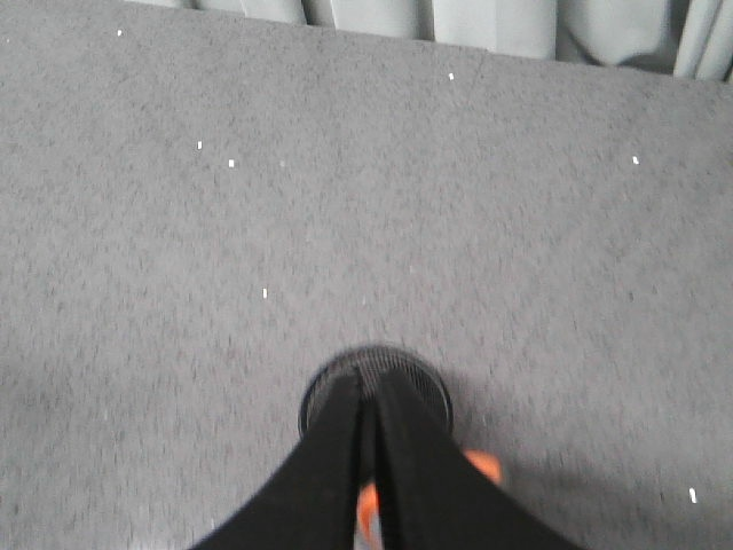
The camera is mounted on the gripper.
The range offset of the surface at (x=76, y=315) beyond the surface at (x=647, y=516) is 13 centimeters.
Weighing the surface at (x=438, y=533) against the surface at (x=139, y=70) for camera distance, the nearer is the surface at (x=438, y=533).
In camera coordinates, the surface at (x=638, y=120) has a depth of 53 centimeters.
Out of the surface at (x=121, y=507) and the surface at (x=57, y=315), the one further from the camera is the surface at (x=57, y=315).
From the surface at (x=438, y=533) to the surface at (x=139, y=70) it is 71 centimeters.
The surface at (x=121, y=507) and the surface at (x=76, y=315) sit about 18 centimeters from each other.
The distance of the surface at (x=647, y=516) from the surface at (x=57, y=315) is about 49 centimeters.
